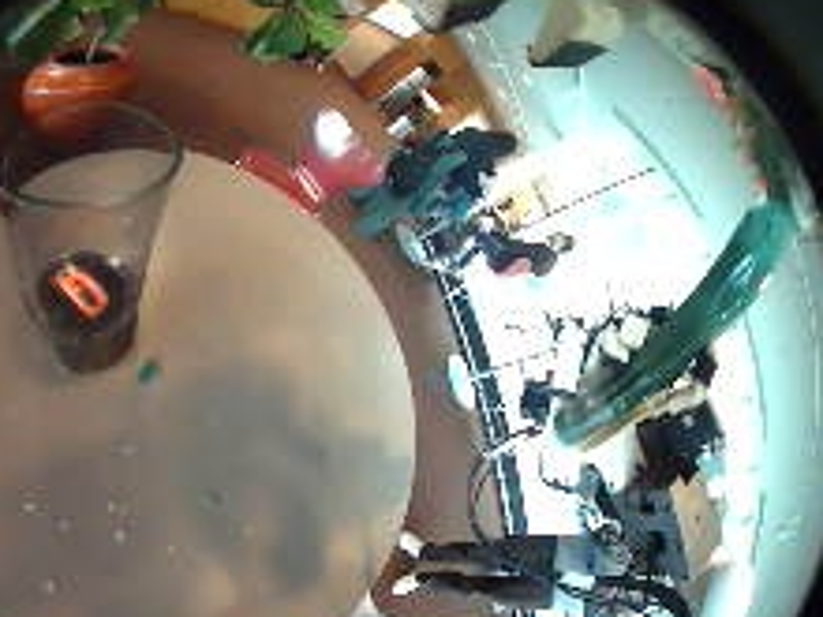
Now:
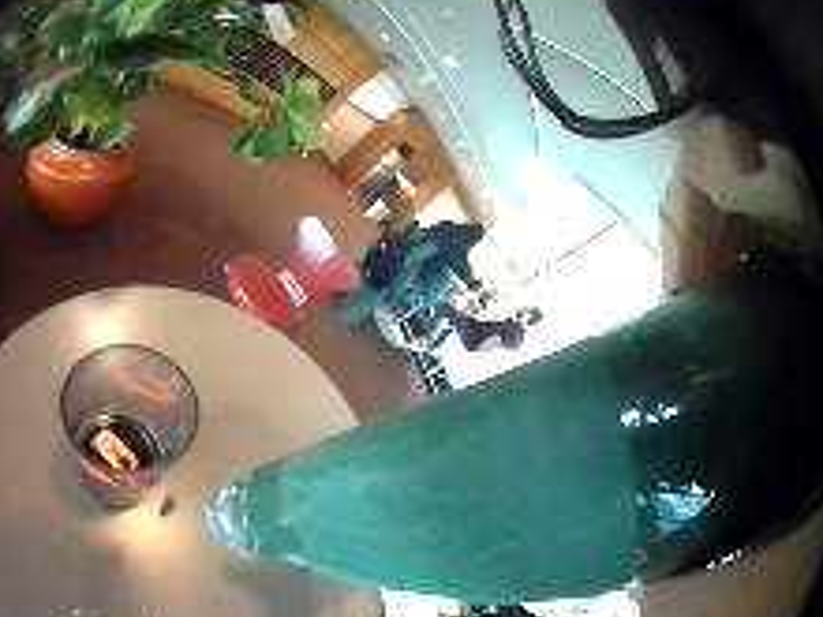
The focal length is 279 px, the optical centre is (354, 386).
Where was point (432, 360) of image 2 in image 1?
[454, 281]
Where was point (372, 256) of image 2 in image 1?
[395, 163]
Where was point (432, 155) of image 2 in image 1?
[461, 74]
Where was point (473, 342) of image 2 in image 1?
[500, 263]
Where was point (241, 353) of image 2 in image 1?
[251, 214]
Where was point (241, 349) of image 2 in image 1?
[251, 211]
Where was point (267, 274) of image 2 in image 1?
[282, 170]
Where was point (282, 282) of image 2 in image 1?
[299, 178]
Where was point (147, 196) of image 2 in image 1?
[151, 108]
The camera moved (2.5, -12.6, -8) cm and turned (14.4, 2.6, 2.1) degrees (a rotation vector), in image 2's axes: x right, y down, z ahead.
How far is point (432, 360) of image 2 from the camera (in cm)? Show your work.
Match in image 1: (454, 281)
Lens distortion: small
With the camera's turn undone = (454, 281) rotated by (-14.4, -2.6, -2.1) degrees = (432, 353)
Parallax in y = 353 - 360 = -7 px, too small to triangulate
Depth ≈ 348.8 cm
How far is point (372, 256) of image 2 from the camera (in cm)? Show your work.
Match in image 1: (395, 163)
Lens distortion: too large to triangulate
Depth ≈ 248.8 cm
